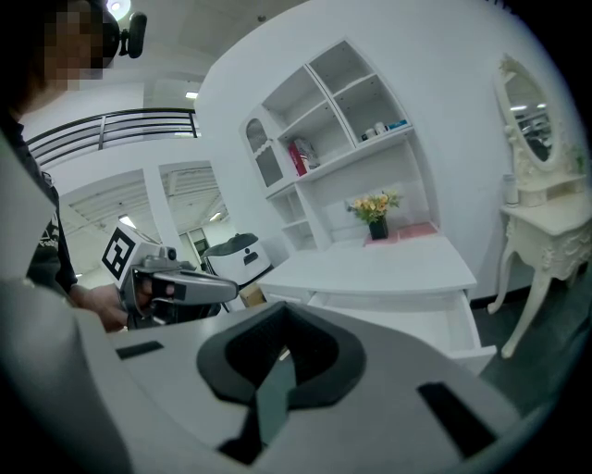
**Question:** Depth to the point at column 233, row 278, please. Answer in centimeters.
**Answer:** The point at column 233, row 278 sits about 116.1 cm away.

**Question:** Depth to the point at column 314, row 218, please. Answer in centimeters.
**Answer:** The point at column 314, row 218 sits about 94.8 cm away.

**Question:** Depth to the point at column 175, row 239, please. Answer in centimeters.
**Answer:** The point at column 175, row 239 sits about 142.5 cm away.

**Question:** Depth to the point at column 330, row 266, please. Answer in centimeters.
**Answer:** The point at column 330, row 266 sits about 71.1 cm away.

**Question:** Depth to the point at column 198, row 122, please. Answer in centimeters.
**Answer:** The point at column 198, row 122 sits about 173.1 cm away.

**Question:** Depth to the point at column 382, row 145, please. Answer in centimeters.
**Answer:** The point at column 382, row 145 sits about 59.5 cm away.

